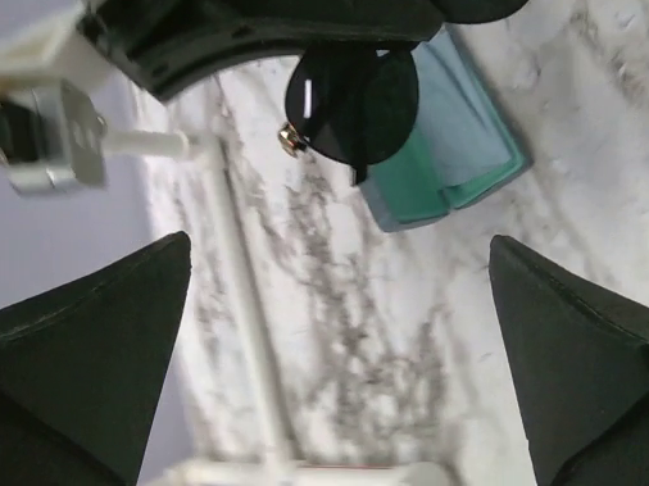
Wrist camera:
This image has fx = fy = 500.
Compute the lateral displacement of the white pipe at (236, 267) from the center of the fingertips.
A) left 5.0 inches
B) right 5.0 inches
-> A) left 5.0 inches
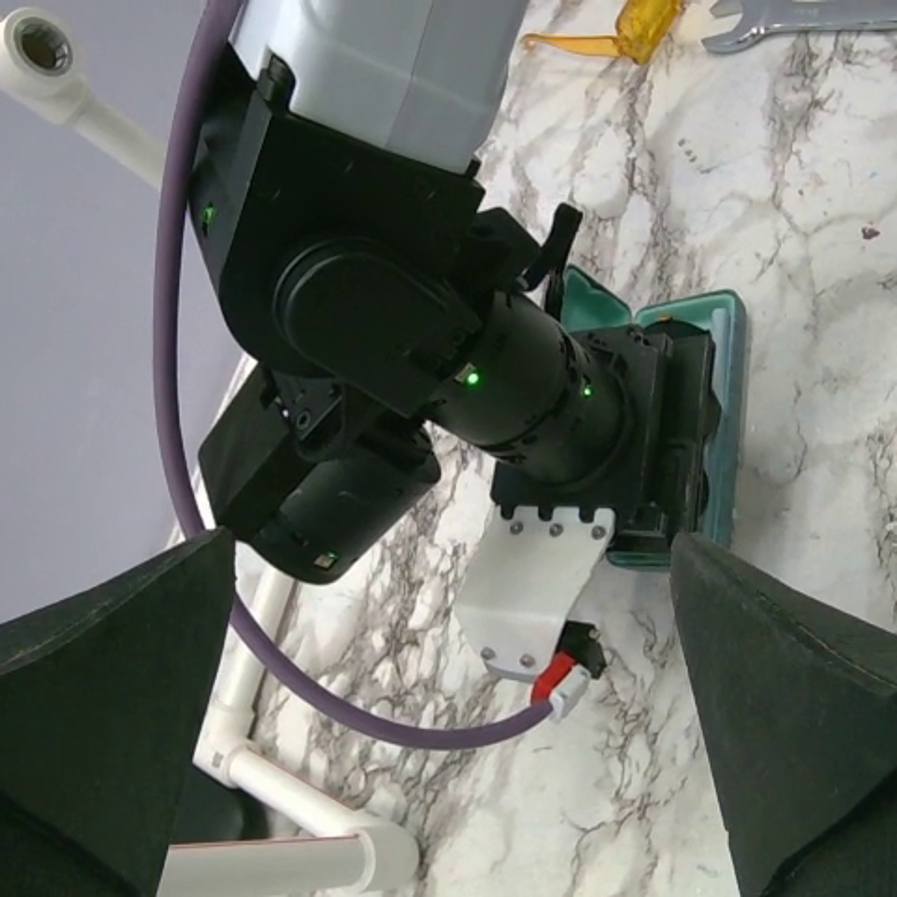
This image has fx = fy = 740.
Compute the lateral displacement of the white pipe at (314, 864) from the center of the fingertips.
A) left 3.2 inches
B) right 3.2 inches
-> A) left 3.2 inches
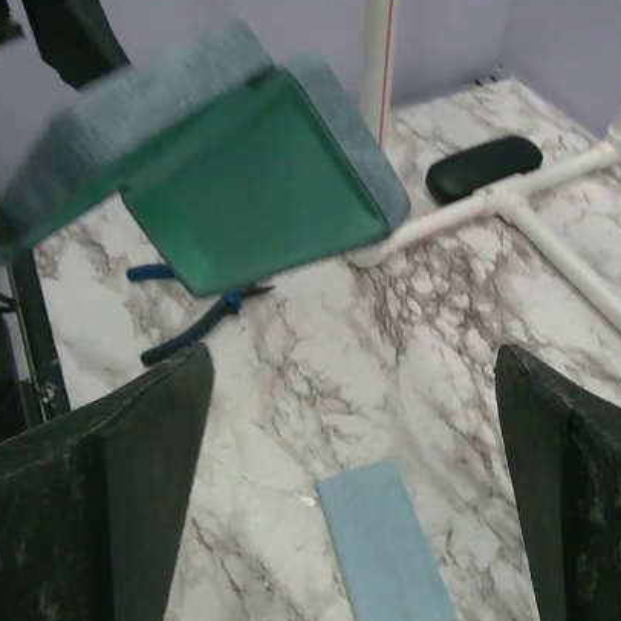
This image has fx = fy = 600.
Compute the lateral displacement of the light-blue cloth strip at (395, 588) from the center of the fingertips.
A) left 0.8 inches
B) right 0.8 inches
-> B) right 0.8 inches
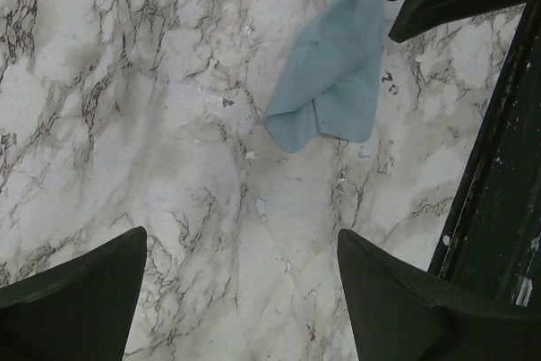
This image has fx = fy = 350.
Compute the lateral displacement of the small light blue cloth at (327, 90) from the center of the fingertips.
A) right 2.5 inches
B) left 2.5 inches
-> A) right 2.5 inches
